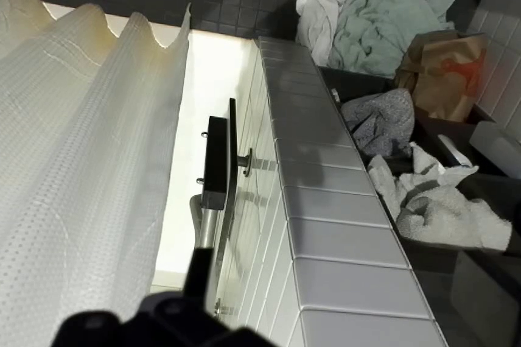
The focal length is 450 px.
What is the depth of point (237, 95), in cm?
134.1
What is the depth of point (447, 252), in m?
0.60
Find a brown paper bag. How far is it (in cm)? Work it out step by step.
Position in the image: (438, 72)
Edges: (400, 65), (479, 79)
Size in pixels = √((479 - 400)² + (79 - 65)²) = 80 px
Real size ≈ 20.1 cm
Distance from the camera = focal length · real size / size in pixels = 450 · 20.1 / 80 = 113.1 cm
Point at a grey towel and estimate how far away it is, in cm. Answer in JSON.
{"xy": [378, 116], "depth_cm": 93.9}
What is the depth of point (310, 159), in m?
0.68
